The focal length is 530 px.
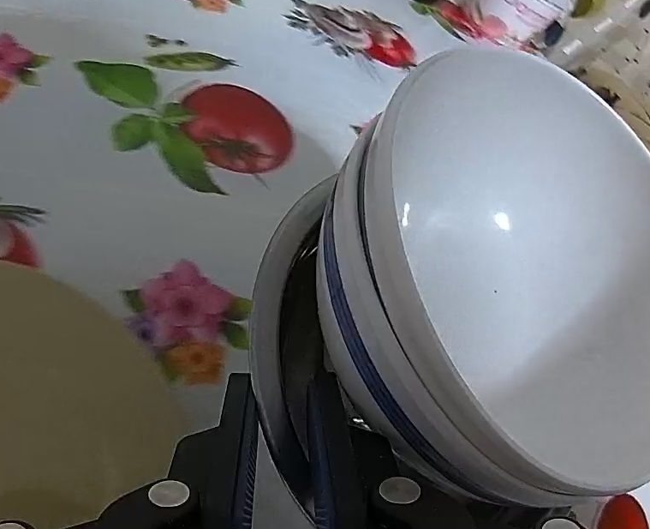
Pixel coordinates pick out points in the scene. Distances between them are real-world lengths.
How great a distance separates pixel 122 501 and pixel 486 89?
126 mm

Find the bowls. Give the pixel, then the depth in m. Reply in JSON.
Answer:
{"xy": [528, 280], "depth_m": 0.143}

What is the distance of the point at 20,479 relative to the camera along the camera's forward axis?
0.14 meters

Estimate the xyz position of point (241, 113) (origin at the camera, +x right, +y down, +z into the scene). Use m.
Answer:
(-0.047, -0.086, 0.291)

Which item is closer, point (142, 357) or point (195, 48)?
point (142, 357)

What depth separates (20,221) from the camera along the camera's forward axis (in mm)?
201

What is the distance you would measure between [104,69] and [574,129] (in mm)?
241

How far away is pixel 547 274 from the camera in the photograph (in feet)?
0.47

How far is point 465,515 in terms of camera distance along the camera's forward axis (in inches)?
2.87

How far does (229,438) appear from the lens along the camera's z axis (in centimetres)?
9.3

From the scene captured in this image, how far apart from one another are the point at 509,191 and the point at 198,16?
26.6cm

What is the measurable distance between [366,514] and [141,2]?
33.7 centimetres

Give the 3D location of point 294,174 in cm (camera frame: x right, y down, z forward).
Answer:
(-1.7, -4.9, 28.5)

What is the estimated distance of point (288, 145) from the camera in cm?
29.4

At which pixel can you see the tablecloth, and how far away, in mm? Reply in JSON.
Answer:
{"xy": [23, 23], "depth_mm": 252}

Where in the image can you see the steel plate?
[271,332]

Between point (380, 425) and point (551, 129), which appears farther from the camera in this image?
point (551, 129)

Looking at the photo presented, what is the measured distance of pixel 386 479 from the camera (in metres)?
0.08

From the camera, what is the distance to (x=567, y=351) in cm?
13.5

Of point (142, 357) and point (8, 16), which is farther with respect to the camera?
point (8, 16)
